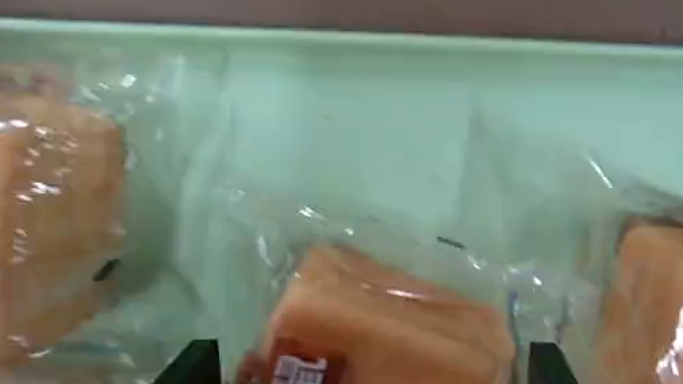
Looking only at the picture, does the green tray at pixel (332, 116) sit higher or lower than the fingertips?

higher

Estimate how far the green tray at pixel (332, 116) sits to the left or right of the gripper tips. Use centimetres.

left 1.7 cm

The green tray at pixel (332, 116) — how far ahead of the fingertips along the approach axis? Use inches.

around 1.1 in

